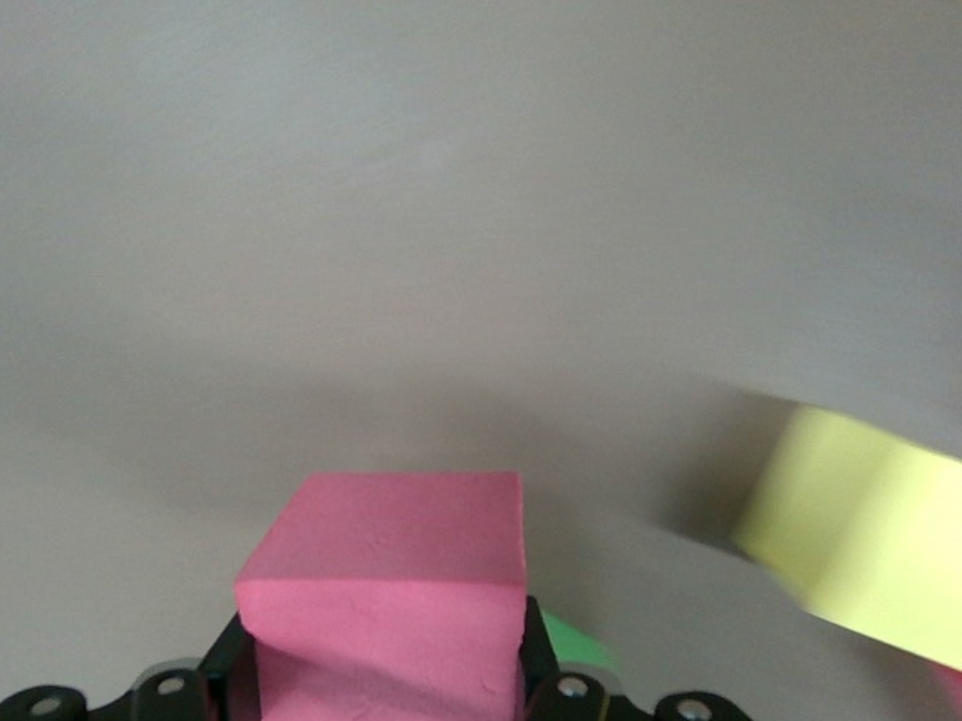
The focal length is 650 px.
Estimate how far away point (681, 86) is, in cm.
23.0
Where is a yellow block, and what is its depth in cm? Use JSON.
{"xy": [870, 545], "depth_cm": 20.8}
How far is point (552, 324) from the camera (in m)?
0.251
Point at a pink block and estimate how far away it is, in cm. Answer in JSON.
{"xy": [389, 646], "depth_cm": 13.6}
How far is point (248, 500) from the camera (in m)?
0.273
